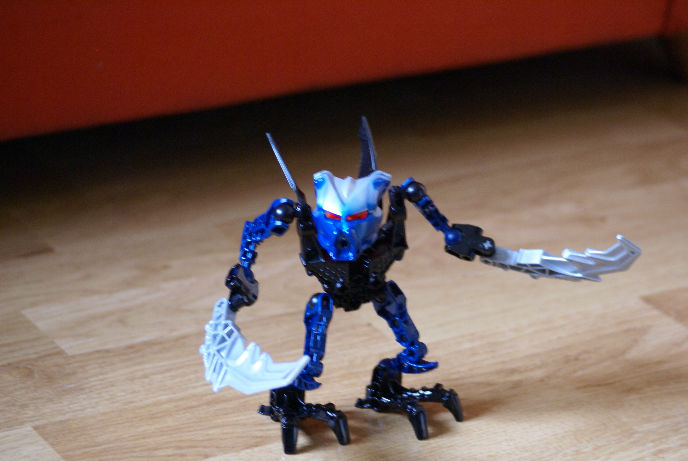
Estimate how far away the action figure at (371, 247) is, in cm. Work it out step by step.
Edges: (265, 134), (584, 278)
Actual span ≈ 17.5 cm
Span in the image = √((584 - 265)² + (278 - 134)²) = 350 px
Focal length ≈ 2010 px
Distance from the camera = focal length · actual span / span in the image = 2010 · 17.5 / 350 = 100.5 cm
